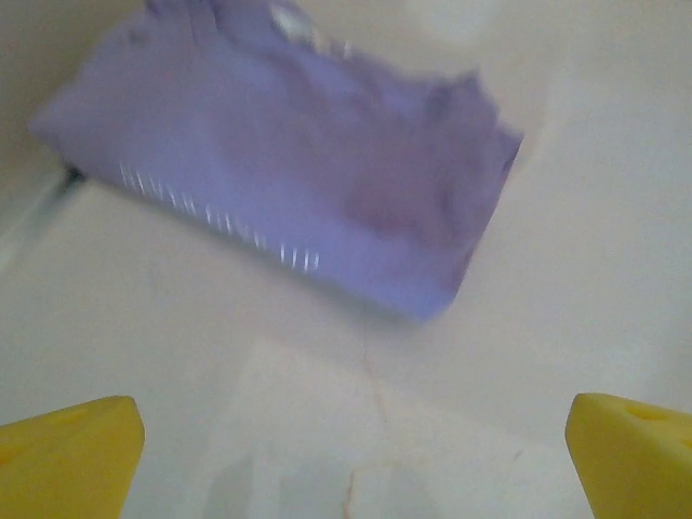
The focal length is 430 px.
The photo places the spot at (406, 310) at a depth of 200 mm.
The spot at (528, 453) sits 186 mm from the camera.
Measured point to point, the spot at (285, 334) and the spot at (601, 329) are 161 mm apart.
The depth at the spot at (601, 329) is 217 mm.
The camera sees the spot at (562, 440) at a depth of 190 mm.
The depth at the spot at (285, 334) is 205 mm.
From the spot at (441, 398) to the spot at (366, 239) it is 81 mm.
